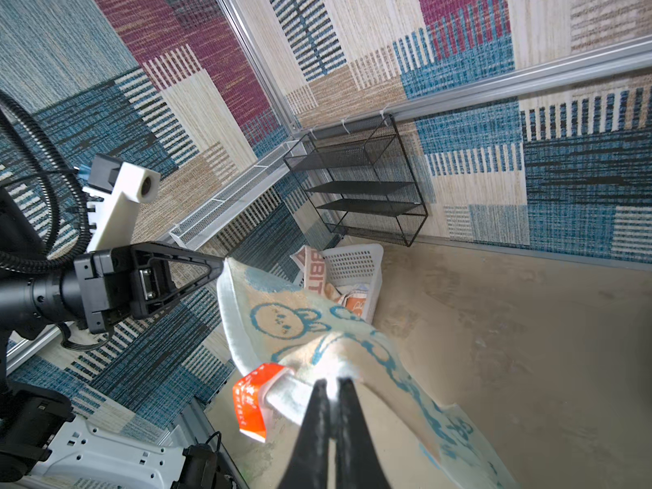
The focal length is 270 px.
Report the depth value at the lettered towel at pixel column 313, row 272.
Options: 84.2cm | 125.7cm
84.2cm

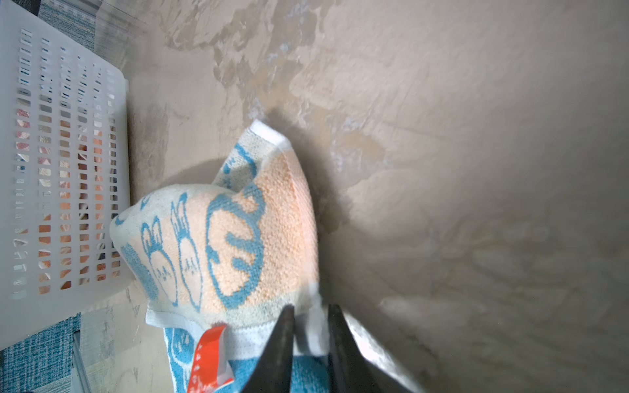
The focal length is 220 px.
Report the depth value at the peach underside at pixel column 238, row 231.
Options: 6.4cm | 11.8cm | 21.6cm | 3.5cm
11.8cm

